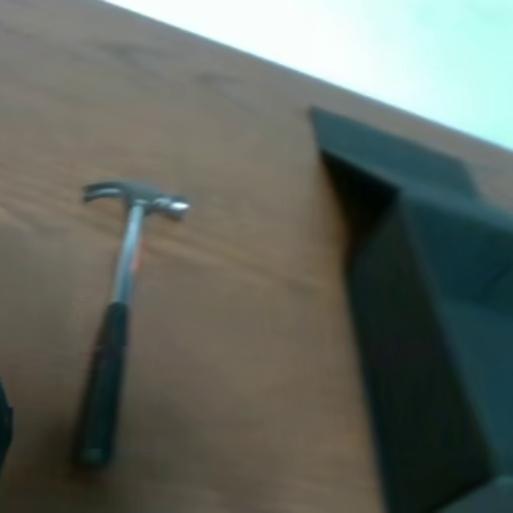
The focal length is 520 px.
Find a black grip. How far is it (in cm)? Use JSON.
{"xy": [98, 409], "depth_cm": 23.4}
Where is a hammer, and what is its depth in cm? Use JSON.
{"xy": [145, 200], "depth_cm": 34.3}
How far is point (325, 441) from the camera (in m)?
0.28
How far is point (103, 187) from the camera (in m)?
0.34
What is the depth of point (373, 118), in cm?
60.4
